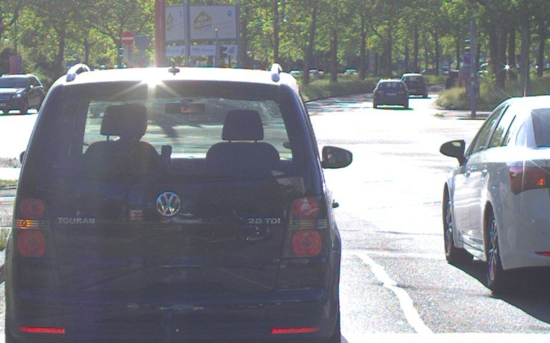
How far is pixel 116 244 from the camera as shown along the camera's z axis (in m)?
9.38

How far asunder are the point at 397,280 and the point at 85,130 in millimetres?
4959

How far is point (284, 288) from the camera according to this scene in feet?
30.9

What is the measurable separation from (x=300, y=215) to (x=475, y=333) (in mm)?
3305

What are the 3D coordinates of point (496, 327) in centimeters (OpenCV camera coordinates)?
(142, 99, 1279)

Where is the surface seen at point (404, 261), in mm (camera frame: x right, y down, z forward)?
(1136, 781, 17473)

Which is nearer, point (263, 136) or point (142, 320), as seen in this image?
point (142, 320)

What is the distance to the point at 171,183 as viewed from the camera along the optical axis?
9.38 m

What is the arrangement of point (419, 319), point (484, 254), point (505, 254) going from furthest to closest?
point (484, 254) > point (505, 254) > point (419, 319)

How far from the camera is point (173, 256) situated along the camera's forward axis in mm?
9428

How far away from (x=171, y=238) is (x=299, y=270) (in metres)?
0.62

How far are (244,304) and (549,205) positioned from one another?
15.3 feet

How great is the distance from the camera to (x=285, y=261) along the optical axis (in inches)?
375

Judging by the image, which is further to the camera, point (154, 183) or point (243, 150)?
point (154, 183)

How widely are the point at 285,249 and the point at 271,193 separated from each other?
0.27m

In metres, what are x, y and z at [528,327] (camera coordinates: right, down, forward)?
(1.61, 0.98, 12.72)

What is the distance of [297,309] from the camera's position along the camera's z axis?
9484mm

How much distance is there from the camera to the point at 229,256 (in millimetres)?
9469

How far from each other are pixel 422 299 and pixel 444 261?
3163mm

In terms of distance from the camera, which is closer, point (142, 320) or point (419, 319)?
point (142, 320)

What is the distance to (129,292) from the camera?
941 centimetres

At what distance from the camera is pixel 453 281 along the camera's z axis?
1585cm

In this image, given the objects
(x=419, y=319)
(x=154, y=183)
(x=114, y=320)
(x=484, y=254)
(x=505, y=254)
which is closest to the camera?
(x=114, y=320)
